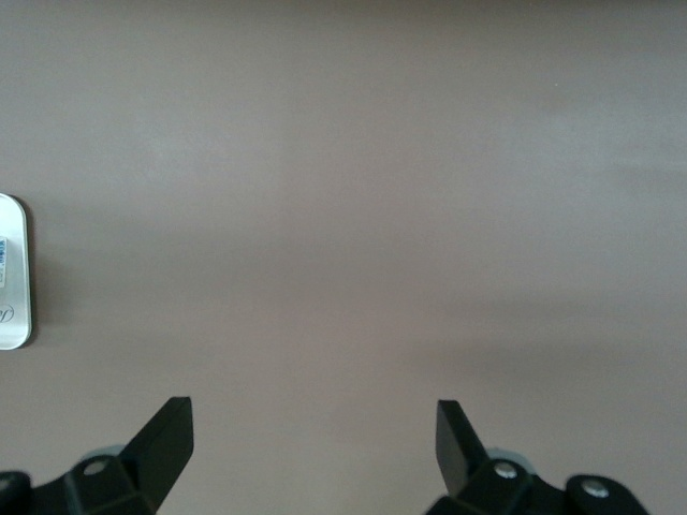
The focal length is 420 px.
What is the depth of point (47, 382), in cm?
60.2
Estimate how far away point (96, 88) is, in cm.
54.7
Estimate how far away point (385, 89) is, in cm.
54.3
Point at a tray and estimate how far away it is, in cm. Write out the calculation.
Location: (13, 280)
Edge pixels: (16, 197), (16, 348)
Apparent size = 348 − 197 = 151 px
True size ≈ 21.2 cm
Depth = focal length × true size ÷ apparent size = 420 × 21.2 ÷ 151 = 59.0 cm
